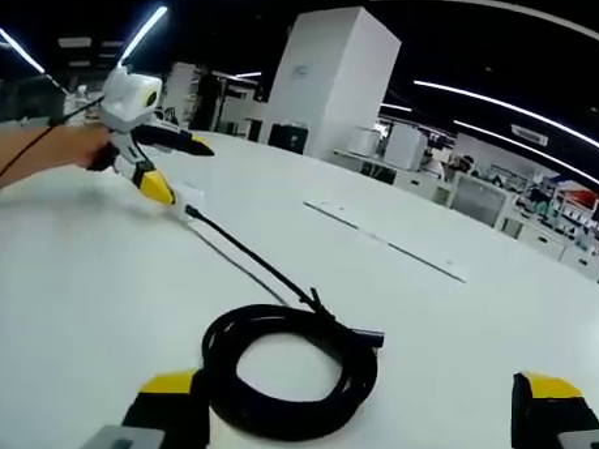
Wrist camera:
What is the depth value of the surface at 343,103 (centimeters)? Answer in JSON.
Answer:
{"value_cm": 294.1}
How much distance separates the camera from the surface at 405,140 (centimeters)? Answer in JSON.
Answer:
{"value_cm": 229.1}
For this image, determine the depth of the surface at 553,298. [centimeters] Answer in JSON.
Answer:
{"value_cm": 29.8}
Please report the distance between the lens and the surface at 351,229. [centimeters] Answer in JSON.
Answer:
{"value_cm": 39.9}
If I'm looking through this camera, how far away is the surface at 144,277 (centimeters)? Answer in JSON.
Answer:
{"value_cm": 19.5}
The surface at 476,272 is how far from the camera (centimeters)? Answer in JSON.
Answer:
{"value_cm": 33.3}
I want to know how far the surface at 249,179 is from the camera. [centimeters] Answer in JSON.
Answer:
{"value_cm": 58.5}
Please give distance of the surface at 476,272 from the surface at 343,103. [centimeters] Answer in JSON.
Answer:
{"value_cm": 299.5}
